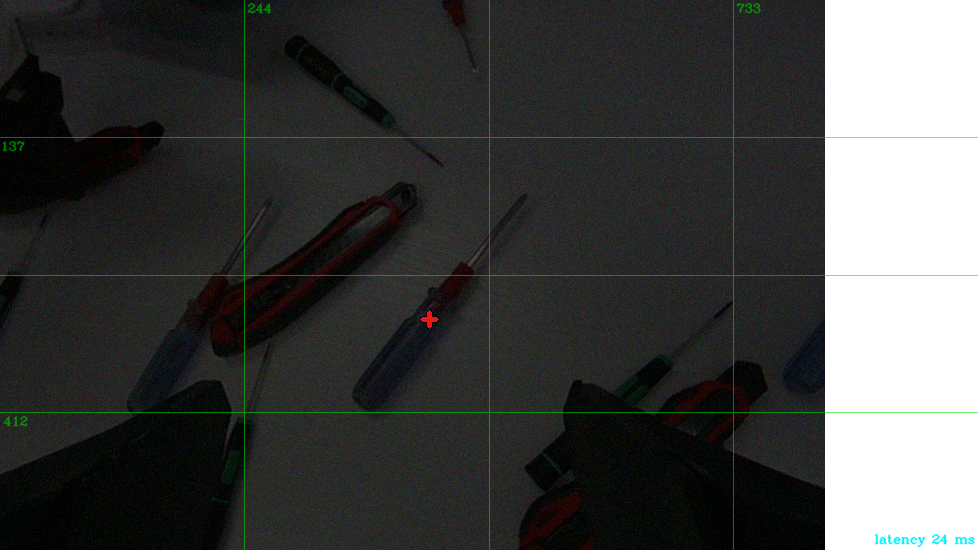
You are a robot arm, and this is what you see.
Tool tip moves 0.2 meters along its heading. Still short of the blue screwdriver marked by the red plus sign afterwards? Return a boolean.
false
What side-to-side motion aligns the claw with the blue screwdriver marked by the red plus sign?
0.021 meters right
